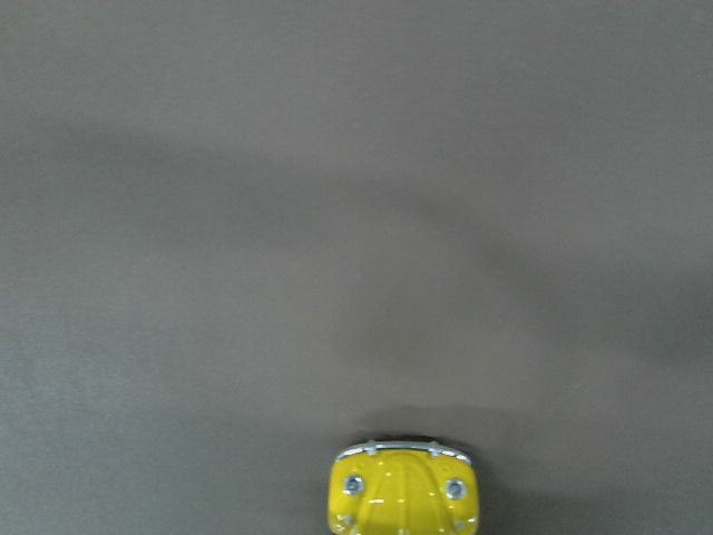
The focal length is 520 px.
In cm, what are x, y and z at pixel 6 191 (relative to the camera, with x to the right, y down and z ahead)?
(-9.4, -2.1, 13.9)

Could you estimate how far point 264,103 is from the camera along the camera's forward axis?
0.418ft

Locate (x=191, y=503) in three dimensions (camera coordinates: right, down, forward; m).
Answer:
(-0.062, 0.087, 0.193)

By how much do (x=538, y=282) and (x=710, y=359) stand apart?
0.210ft

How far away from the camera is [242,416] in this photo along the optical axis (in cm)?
17.4

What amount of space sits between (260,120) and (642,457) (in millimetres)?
169

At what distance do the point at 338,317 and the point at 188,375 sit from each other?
0.174 feet

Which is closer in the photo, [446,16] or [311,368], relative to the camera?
[446,16]

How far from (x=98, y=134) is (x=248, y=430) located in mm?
104

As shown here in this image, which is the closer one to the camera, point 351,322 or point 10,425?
point 351,322

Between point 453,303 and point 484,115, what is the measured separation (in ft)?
0.178

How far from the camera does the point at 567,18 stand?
0.118 m

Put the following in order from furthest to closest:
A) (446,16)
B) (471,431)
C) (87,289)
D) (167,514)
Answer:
1. (167,514)
2. (471,431)
3. (87,289)
4. (446,16)

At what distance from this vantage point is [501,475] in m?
0.185

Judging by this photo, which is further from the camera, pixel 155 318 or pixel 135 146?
pixel 155 318

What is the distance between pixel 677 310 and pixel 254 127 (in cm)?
13.2

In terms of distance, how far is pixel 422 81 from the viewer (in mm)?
125

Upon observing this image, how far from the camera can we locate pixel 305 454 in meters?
0.181

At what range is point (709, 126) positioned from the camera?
0.129 metres

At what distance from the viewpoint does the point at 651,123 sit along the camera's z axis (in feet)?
0.422

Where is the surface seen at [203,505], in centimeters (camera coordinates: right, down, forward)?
(-5.7, 8.8, 19.4)

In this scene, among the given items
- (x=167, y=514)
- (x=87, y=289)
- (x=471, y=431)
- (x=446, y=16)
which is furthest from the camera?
(x=167, y=514)

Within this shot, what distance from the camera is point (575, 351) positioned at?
0.526ft
